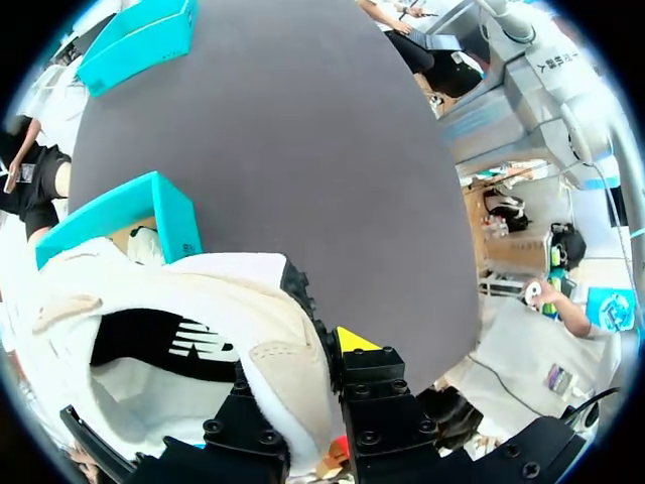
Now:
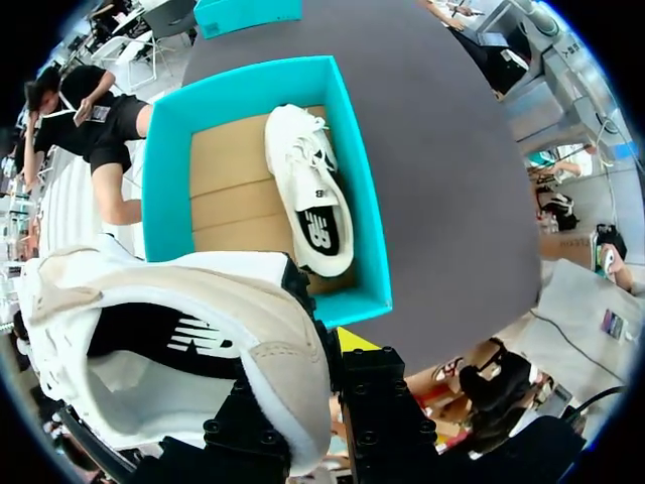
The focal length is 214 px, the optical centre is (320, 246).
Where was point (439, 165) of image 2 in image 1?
[337, 256]
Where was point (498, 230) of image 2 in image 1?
[419, 305]
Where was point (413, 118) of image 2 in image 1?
[305, 194]
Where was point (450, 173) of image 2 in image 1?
[353, 262]
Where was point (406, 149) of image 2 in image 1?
[290, 247]
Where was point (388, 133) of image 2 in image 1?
[266, 229]
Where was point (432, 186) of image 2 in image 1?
[326, 286]
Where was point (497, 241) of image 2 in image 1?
[417, 317]
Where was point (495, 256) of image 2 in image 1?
[414, 333]
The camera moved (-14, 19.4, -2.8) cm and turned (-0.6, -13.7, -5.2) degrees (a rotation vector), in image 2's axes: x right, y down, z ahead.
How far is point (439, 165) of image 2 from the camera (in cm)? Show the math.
Match in image 1: (337, 256)
Lens distortion: too large to triangulate
Estimated depth ≈ 38.5 cm
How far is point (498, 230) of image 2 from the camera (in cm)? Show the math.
Match in image 1: (419, 305)
Lens distortion: too large to triangulate
Estimated depth ≈ 39.8 cm
